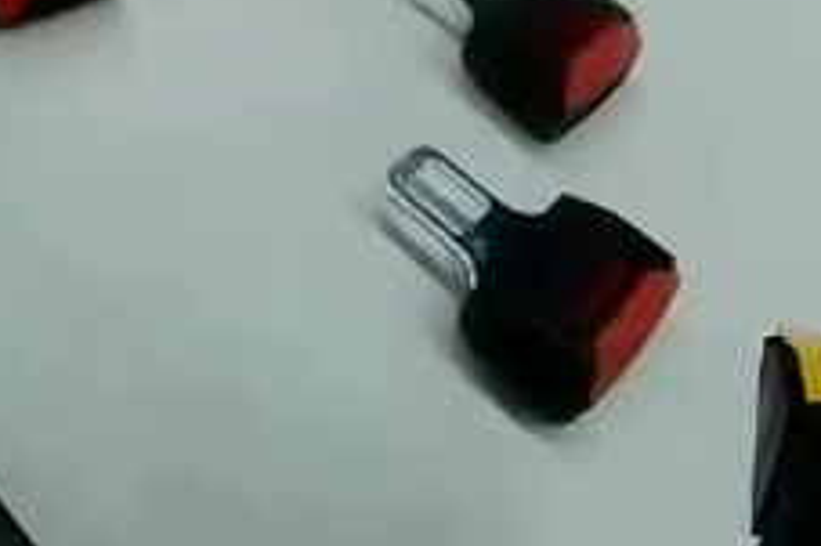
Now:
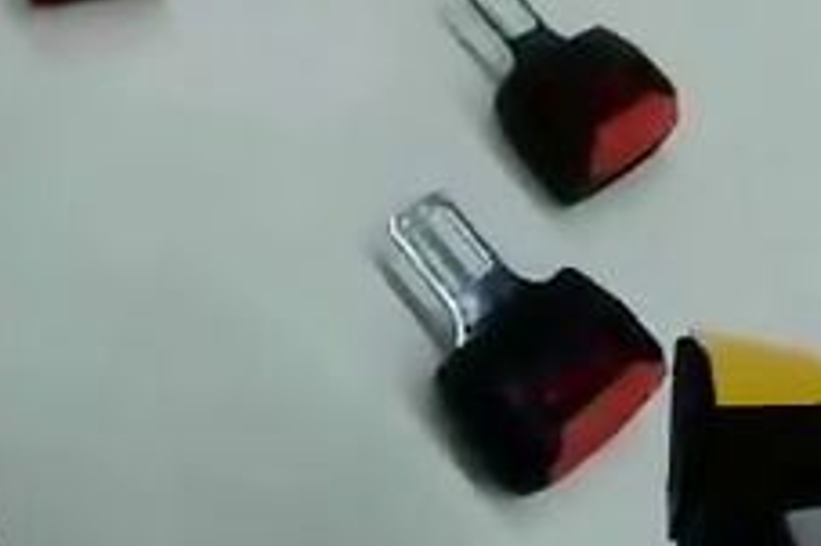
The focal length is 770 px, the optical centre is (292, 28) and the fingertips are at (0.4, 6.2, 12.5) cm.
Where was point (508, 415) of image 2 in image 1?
[539, 342]
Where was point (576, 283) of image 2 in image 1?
[575, 209]
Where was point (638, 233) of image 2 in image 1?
[621, 155]
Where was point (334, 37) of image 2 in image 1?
[295, 18]
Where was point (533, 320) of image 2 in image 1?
[540, 250]
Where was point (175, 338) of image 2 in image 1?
[193, 324]
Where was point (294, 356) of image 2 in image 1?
[314, 322]
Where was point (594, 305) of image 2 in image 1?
[598, 226]
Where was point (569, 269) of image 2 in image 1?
[566, 196]
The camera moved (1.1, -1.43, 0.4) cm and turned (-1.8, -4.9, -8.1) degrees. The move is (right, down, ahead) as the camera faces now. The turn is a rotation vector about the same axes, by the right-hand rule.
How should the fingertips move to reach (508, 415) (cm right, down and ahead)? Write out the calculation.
Match in image 1: (539, 342)
Lens distortion: too large to triangulate
Depth ≈ 17.4 cm
Right of the camera ≈ 5.5 cm
Down from the camera ≈ 9.9 cm
From the fingertips = (right, down, depth) - fingertips = (5.5, 9.9, 17.4) - (0.4, 6.2, 12.5) = (5.1, 3.7, 4.9) cm
Between the fingers? no
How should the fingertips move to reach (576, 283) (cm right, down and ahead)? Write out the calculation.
Match in image 1: (575, 209)
Lens distortion: too large to triangulate
Depth ≈ 19.6 cm
Right of the camera ≈ 7.9 cm
Down from the camera ≈ 7.1 cm
From the fingertips = (right, down, depth) - fingertips = (7.9, 7.1, 19.6) - (0.4, 6.2, 12.5) = (7.5, 0.9, 7.1) cm
Between the fingers? no
